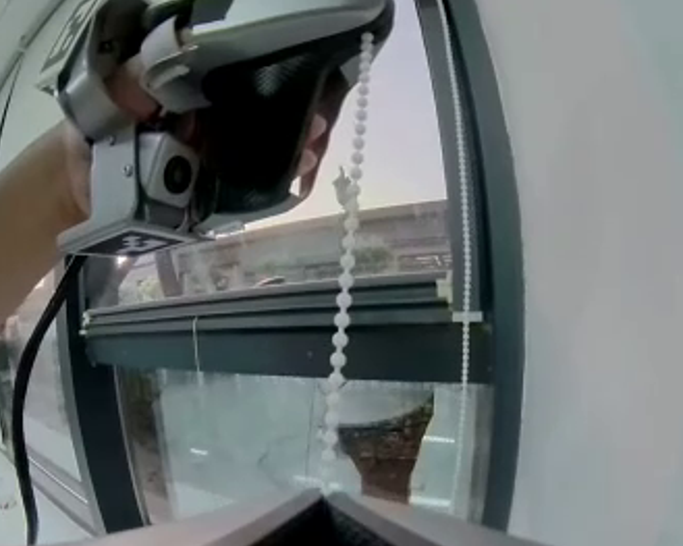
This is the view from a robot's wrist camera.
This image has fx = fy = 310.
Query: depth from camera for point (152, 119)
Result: 13.8cm
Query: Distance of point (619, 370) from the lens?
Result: 23.4cm
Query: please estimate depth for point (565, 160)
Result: 27.8cm
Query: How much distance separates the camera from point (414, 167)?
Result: 40.2cm
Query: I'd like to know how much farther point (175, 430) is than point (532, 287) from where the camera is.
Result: 30.1cm
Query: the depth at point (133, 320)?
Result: 52.4cm
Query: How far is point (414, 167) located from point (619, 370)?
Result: 32.6cm
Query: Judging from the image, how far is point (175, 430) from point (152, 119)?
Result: 67.3cm
